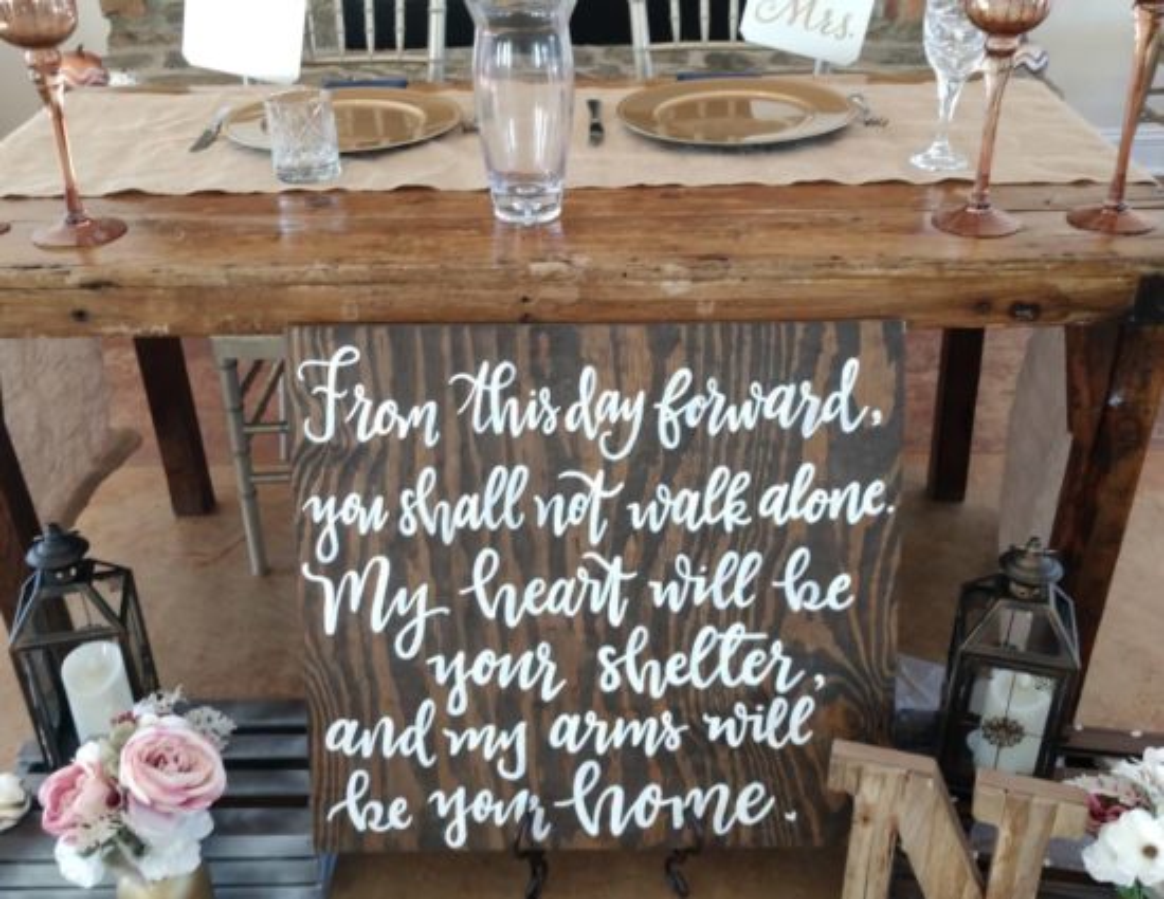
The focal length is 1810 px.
Query: Determine the distance from the white candle at (1016, 718) to the glass of water at (303, 136). Report lengths in centimeters. Leave out the unit.
Result: 106
Query: Give the depth of the black metal lantern at (1010, 669) relative to the camera. Report lengths in centimeters. Leave out the unit.
Result: 203
Query: Depth-wise, how much farther is the gold charger plate at (362, 119) than the flower bouquet at (138, 794)? Report lengths in centimeters. Leave out the unit.
Result: 39
